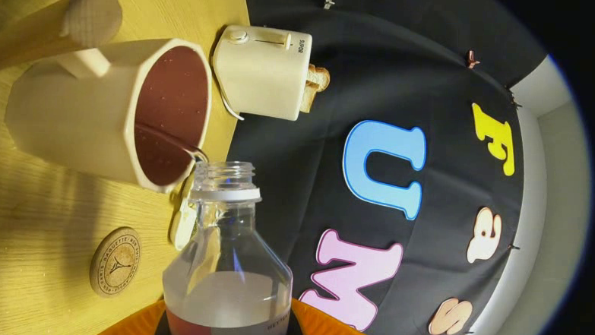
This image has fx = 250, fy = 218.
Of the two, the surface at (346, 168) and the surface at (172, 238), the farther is the surface at (346, 168).
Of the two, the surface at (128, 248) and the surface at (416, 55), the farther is the surface at (416, 55).
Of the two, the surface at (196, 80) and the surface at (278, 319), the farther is the surface at (196, 80).
